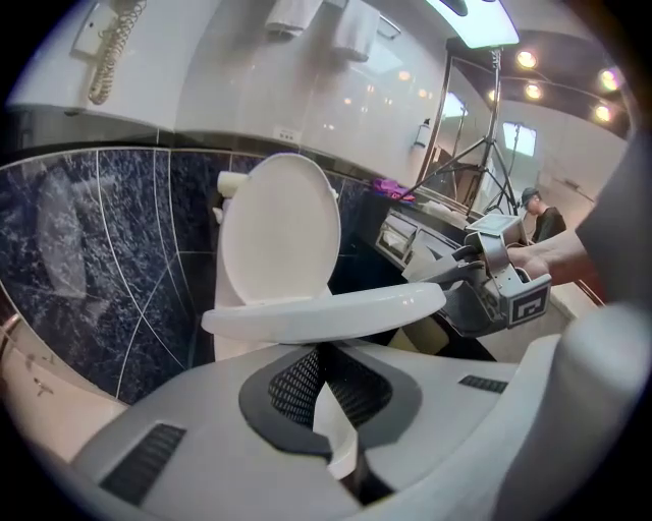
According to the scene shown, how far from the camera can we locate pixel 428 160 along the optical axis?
71.1cm

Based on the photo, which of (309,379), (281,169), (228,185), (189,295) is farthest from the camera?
(189,295)

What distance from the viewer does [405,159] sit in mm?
678

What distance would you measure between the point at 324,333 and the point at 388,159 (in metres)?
0.84

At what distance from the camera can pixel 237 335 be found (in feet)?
0.33

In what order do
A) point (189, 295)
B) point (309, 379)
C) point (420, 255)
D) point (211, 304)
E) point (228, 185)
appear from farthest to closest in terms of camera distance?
point (211, 304) > point (189, 295) > point (420, 255) > point (228, 185) > point (309, 379)

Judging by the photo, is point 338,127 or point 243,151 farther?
point 338,127

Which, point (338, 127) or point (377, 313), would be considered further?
point (338, 127)

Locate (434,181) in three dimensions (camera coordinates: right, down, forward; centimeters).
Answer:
(69.5, -48.2, 78.2)

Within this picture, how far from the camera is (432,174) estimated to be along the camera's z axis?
50.3cm

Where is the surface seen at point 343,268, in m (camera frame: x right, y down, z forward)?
(0.126, 0.060, 0.934)

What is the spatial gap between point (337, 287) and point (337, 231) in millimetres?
596

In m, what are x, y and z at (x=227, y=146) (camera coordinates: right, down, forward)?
(-0.327, -0.386, 0.408)

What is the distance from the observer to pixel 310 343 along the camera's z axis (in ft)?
0.31

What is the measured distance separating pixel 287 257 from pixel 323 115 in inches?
21.72

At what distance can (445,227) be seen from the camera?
15.18 inches

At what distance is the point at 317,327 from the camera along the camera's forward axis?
91mm

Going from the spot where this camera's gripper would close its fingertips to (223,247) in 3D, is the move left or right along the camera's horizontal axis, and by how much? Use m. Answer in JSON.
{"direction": "left", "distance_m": 0.268}

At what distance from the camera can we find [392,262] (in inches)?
22.69

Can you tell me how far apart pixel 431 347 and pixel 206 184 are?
1280 millimetres

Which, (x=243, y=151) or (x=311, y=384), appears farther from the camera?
(x=243, y=151)

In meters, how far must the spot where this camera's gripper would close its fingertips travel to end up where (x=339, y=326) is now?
0.03

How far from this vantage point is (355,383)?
0.243 feet

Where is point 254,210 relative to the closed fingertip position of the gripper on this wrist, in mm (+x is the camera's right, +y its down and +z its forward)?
(-189, -181, 265)

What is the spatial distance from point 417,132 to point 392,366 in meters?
1.01

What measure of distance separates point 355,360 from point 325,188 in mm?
444

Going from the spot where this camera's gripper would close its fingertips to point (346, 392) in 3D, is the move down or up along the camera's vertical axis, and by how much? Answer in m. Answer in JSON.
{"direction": "down", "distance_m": 0.033}
